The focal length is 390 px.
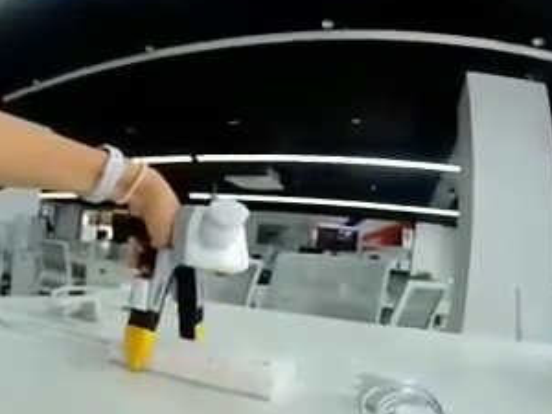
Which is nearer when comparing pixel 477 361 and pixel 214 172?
pixel 477 361

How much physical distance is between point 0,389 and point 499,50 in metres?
3.379

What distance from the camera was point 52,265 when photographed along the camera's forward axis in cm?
331.4

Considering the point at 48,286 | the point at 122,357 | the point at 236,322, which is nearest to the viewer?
the point at 122,357

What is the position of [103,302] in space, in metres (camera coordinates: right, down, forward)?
(-0.323, 0.175, 0.665)

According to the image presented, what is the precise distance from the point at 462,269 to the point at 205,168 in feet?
11.495

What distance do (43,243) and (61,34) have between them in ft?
6.880

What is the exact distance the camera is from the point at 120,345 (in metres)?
0.418

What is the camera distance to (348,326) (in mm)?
986

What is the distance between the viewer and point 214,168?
5159mm

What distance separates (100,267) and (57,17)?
7.630 ft

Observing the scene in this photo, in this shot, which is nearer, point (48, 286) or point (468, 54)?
point (468, 54)

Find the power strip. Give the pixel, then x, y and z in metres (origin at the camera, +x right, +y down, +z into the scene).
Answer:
(219,370), at (-0.055, 0.164, 0.364)

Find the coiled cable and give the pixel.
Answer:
(400, 411)

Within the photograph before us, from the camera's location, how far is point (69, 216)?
15.860 feet

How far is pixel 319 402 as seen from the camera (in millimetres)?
374

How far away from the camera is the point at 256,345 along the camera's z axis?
62.4cm

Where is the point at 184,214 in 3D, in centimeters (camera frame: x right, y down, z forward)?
(-9.9, 0.7, 41.9)

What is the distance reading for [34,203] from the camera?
178.53 inches
